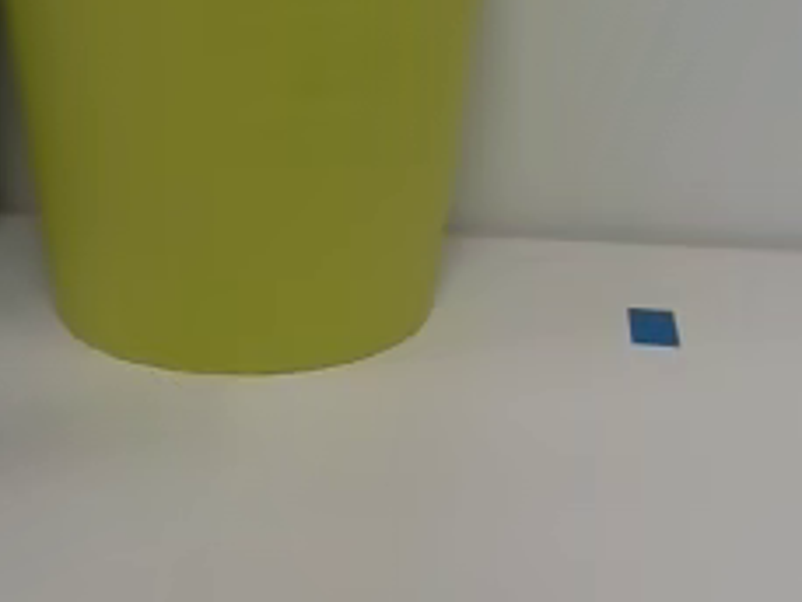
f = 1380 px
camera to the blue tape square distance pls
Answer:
562 millimetres.
